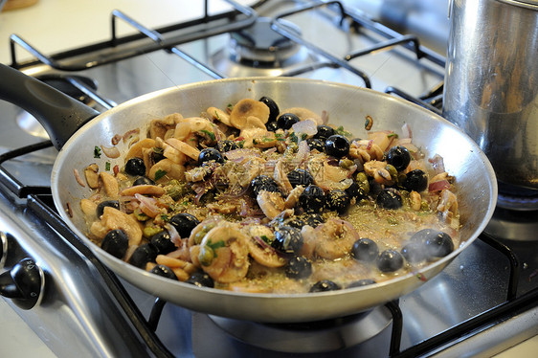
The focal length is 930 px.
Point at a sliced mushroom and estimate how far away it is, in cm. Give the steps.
Pixel: (224, 254)
Opposite edges: (221, 224), (228, 282)
Size in pixels = sqrt((228 - 221)^2 + (282 - 224)^2) = 58 px
Physical size: about 3.6 cm
Distance from the camera = focal length * physical size / size in pixels = 930 * 3.6 / 58 = 57.7 cm
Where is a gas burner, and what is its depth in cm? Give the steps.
Pixel: (261, 52)
Opposite edges: (212, 57), (313, 55)
Size in pixels = sqrt((313 - 212)^2 + (57 - 55)^2) = 101 px
Physical size: about 10.1 cm
Distance from the camera = focal length * physical size / size in pixels = 930 * 10.1 / 101 = 93.0 cm
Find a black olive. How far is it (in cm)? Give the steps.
Pixel: (287, 239)
Opposite edges: (275, 234), (302, 245)
Size in pixels = sqrt((302 - 275)^2 + (245 - 234)^2) = 29 px
Physical size: about 1.8 cm
Distance from the camera = focal length * physical size / size in pixels = 930 * 1.8 / 29 = 57.7 cm
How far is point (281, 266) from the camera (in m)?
0.594
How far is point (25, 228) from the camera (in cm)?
65.8
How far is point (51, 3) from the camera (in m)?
1.103
